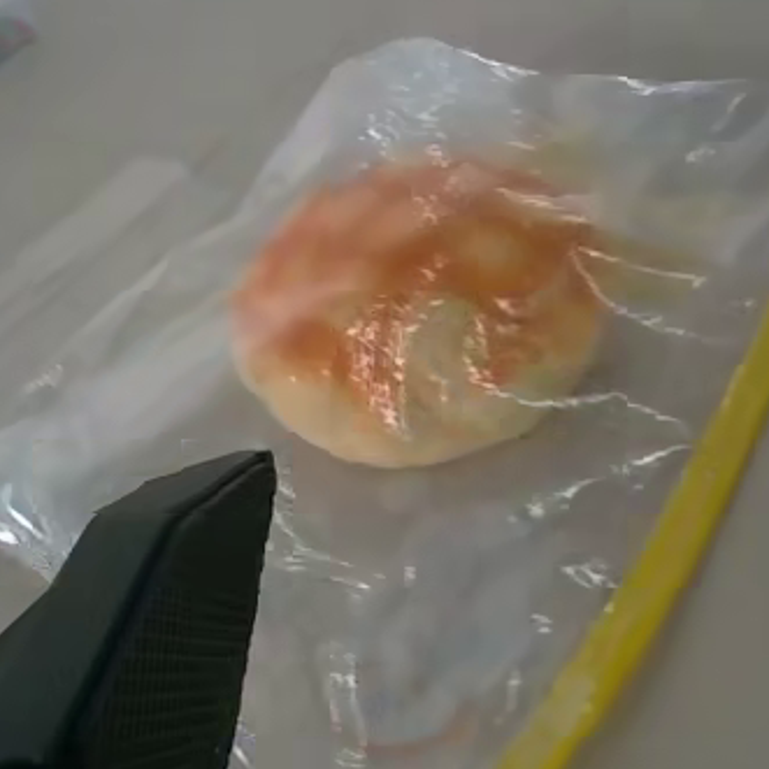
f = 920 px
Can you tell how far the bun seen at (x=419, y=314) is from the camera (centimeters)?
20.8 cm
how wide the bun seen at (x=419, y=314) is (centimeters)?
9.2 cm
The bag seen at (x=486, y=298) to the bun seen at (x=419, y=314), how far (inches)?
0.6 in
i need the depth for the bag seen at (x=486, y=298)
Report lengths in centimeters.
20.8 cm
